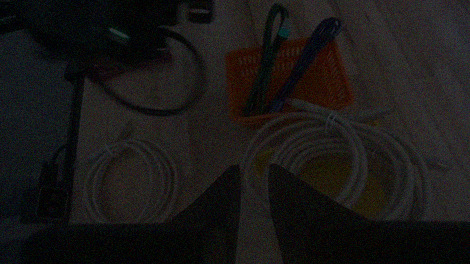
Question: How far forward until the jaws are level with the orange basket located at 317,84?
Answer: 10.6 inches

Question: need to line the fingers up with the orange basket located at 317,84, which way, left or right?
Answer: right

